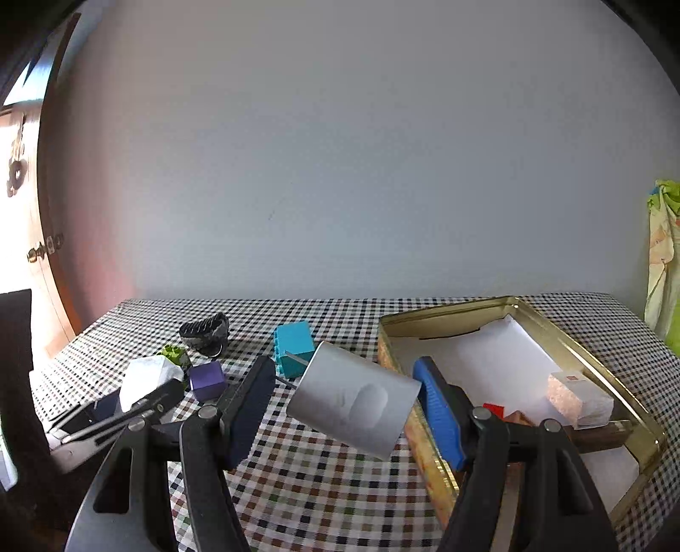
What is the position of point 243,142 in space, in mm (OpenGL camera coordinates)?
(-161, 242, -359)

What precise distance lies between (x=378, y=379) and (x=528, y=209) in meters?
0.412

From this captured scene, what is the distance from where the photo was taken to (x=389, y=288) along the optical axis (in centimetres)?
42.8

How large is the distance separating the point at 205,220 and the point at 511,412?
529 millimetres

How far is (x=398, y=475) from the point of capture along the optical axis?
156mm

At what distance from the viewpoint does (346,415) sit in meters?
0.093

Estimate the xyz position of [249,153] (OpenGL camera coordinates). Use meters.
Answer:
(-0.150, 0.223, -0.365)

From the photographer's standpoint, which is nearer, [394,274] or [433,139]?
[433,139]

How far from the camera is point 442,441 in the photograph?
0.075 m

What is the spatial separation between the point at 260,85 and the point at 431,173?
30.8cm

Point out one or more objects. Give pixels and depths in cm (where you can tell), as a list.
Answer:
- purple cube (206,381): 23.1 cm
- red brick (494,409)
- pinkish speckled block (578,398)
- gold tin (596,369)
- silver-grey block (355,405): 9.5 cm

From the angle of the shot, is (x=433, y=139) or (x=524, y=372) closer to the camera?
(x=524, y=372)

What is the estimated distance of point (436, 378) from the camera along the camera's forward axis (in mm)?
94

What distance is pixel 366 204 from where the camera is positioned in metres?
0.379

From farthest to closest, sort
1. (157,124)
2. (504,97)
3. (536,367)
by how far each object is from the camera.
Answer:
(157,124)
(504,97)
(536,367)

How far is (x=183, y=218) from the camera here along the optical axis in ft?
1.405

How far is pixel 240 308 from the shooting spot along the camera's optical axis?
16.52 inches

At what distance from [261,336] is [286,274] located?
0.448 ft
